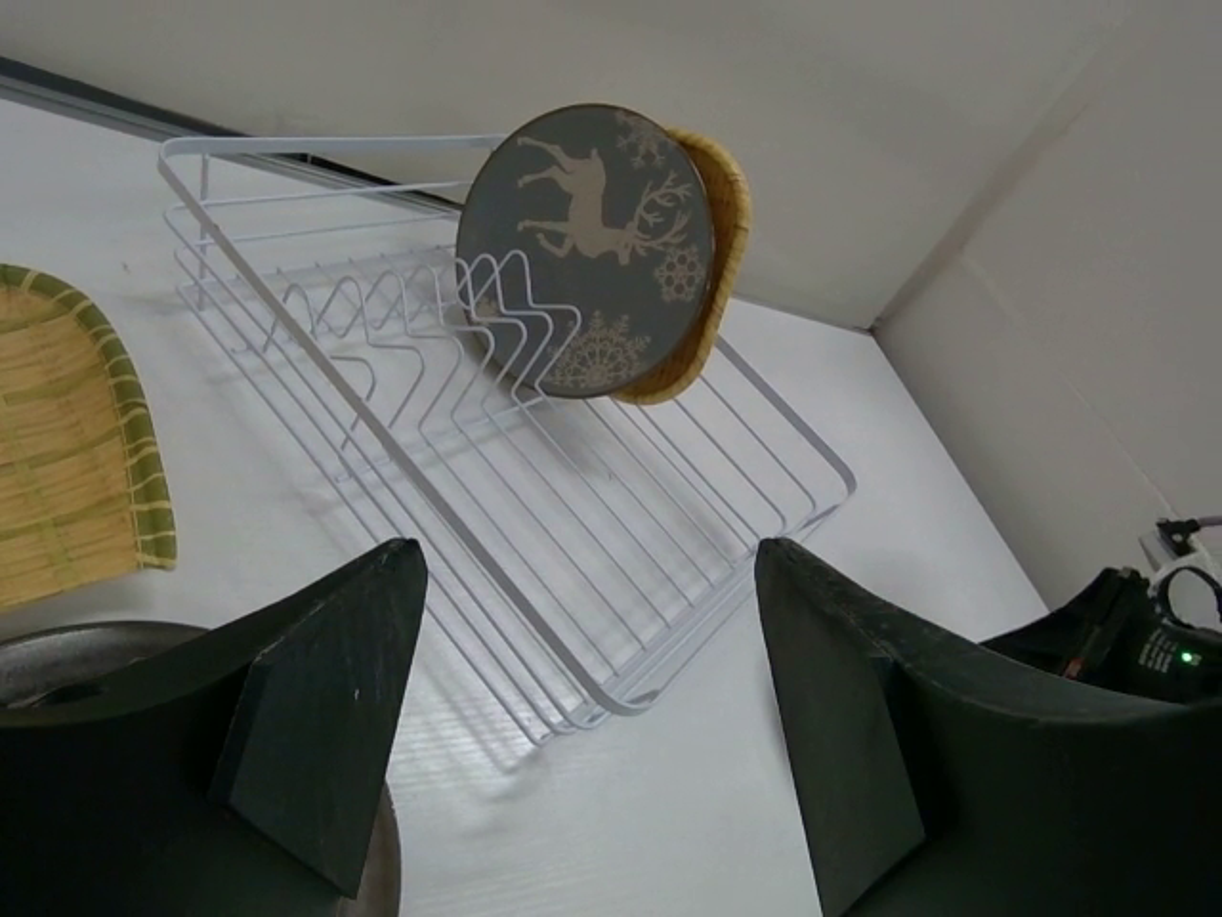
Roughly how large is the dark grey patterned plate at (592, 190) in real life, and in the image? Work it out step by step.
Real span ≈ 20.7 cm
Opposite edges: (562, 110), (611, 390)
Span in the image = √((611 - 562)² + (390 - 110)²) = 284 px
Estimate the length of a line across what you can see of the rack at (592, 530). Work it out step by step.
Real span ≈ 46.4 cm
Opposite edges: (237, 139), (714, 629)
Span in the image = √((714 - 237)² + (629 - 139)²) = 684 px
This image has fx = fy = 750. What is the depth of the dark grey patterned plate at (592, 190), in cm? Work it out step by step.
Depth = focal length · real span / span in the image = 750 · 20.7 / 284 = 54.7 cm
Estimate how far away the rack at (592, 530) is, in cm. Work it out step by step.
Depth = focal length · real span / span in the image = 750 · 46.4 / 684 = 50.9 cm
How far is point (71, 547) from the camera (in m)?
0.34
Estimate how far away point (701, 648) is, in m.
0.53
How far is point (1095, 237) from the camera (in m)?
0.83
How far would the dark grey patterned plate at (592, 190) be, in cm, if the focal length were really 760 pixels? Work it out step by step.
Depth = focal length · real span / span in the image = 760 · 20.7 / 284 = 55.4 cm
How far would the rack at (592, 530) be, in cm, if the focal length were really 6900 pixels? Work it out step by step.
Depth = focal length · real span / span in the image = 6900 · 46.4 / 684 = 468.1 cm
